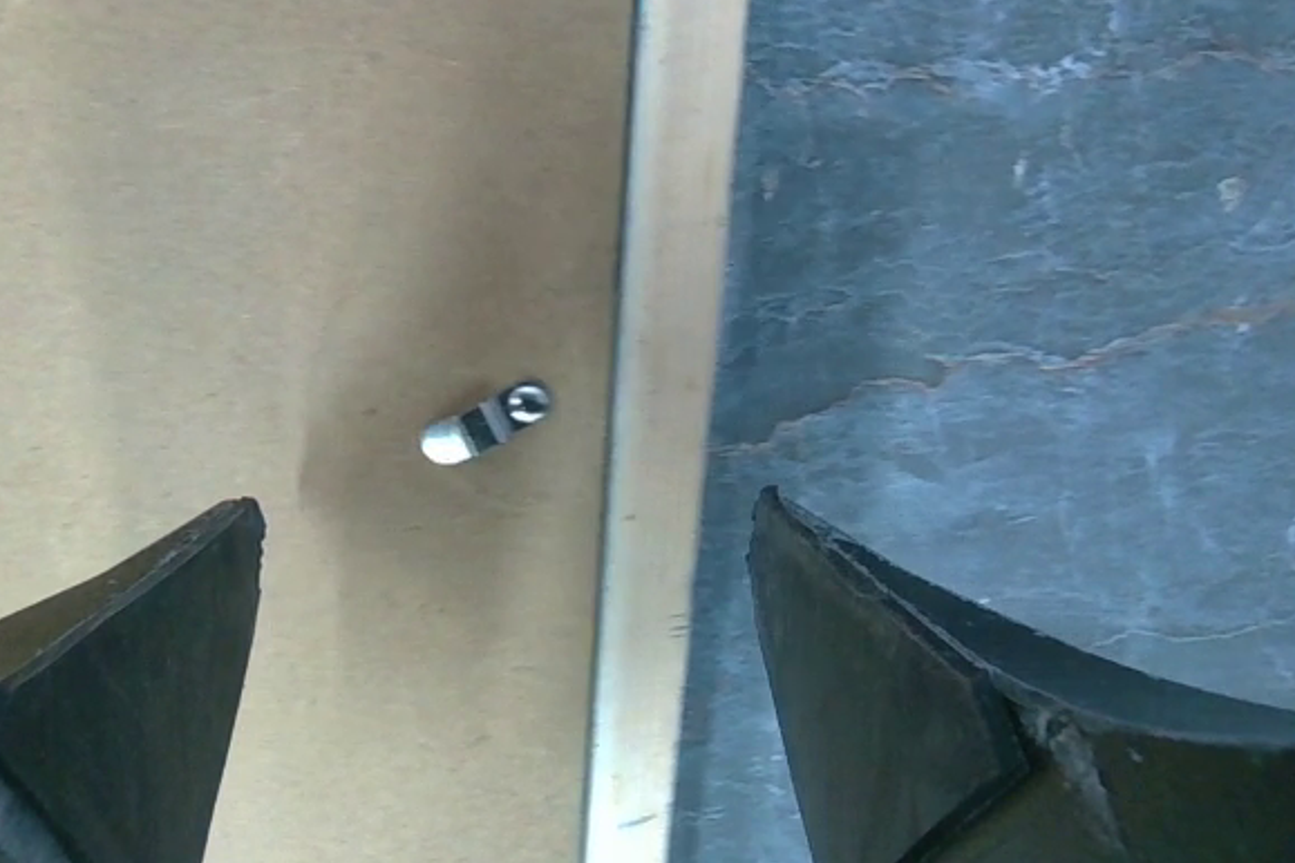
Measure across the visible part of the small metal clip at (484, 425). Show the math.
Physical span ~ 2.4 cm
Edge pixels: (426, 453), (552, 394)
Apparent span = sqrt((552 - 426)**2 + (453 - 394)**2) = 139 px
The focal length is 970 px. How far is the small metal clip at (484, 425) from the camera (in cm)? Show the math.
Distance from the camera = focal length * physical span / apparent span = 970 * 2.4 / 139 = 16.7 cm
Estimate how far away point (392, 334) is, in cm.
16.8
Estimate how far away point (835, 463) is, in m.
0.17
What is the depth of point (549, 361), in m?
0.17
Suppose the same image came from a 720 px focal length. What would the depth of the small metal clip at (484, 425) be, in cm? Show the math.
Distance from the camera = focal length * physical span / apparent span = 720 * 2.4 / 139 = 12.4 cm
